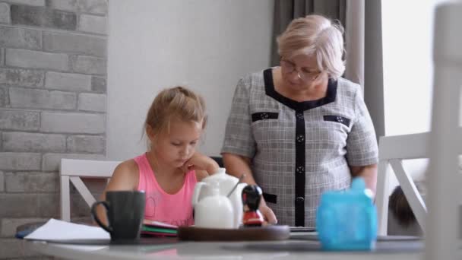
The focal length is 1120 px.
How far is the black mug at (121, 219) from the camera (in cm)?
234.3
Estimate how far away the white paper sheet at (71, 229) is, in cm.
243.9
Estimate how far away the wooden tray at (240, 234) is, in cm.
233.9
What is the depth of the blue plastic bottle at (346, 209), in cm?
215.5
